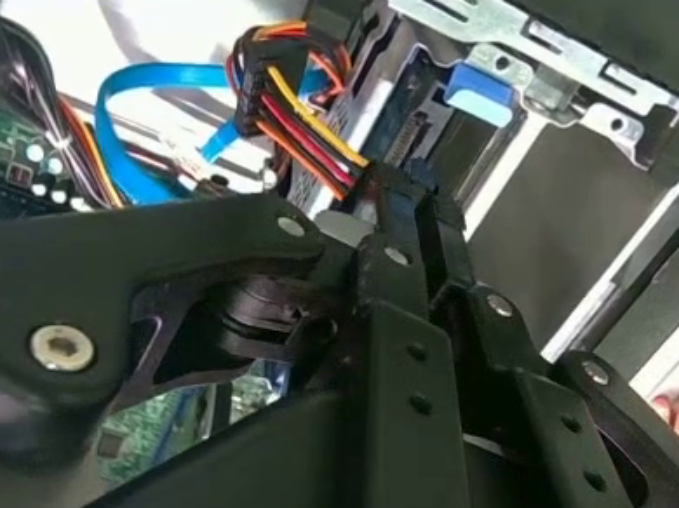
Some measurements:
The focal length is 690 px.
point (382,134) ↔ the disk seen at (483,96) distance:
32 mm
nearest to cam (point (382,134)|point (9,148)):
point (382,134)
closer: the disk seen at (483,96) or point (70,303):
point (70,303)
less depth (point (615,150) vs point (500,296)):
point (500,296)
